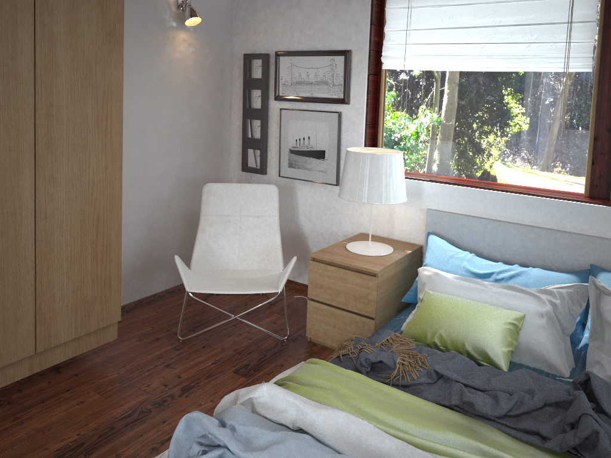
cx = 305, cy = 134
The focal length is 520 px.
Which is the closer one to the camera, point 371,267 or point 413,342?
point 413,342

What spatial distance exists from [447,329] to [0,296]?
1.89 m

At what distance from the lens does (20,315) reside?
2.23 m

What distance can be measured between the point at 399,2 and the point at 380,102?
0.66m

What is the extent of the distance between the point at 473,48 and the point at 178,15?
1953mm

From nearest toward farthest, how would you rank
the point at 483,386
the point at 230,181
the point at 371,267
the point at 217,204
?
1. the point at 483,386
2. the point at 371,267
3. the point at 217,204
4. the point at 230,181

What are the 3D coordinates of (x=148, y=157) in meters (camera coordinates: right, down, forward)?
(-1.04, 0.15, 3.46)

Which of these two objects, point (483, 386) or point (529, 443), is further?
point (483, 386)

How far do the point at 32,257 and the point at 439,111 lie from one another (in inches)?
93.1

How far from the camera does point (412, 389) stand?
1.91 metres

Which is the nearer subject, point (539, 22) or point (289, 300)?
point (539, 22)

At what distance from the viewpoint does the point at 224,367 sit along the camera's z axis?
2.67m

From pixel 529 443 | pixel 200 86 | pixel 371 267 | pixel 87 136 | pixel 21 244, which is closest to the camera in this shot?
pixel 529 443

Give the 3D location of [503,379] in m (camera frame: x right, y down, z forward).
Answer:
(0.69, 0.86, 1.82)

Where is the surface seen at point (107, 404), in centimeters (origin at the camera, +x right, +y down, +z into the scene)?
(-88, 121, 233)

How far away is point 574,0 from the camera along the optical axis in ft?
9.15

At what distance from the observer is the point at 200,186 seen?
152 inches

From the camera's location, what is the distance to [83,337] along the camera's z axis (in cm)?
253

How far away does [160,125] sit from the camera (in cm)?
352

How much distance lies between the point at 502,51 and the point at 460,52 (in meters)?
0.25

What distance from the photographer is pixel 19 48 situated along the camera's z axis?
7.02 feet

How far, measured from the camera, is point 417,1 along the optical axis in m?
3.29

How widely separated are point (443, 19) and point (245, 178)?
1870mm
